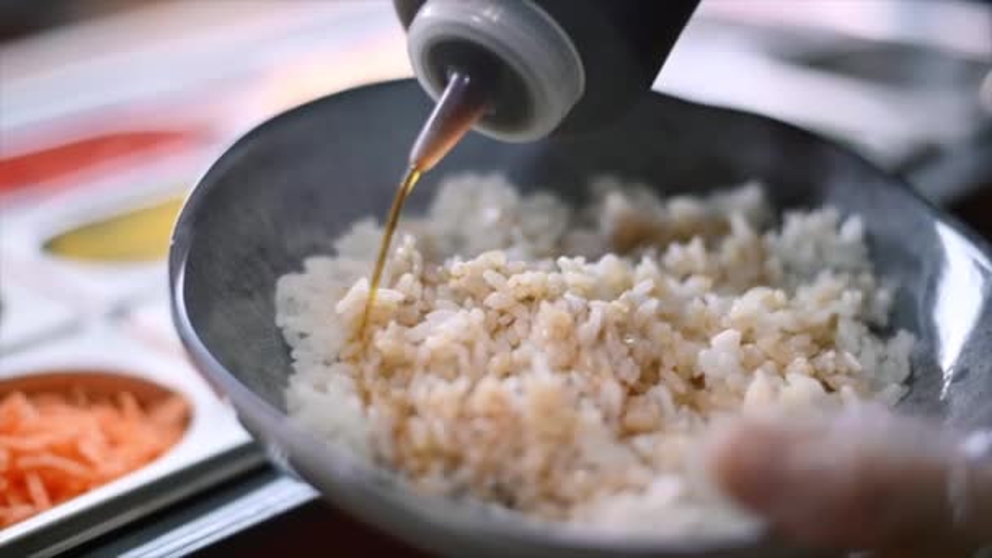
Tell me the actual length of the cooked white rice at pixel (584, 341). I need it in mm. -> 131 millimetres
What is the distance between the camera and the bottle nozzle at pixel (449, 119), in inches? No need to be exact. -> 14 inches
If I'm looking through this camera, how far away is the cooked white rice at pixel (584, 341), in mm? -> 349 millimetres
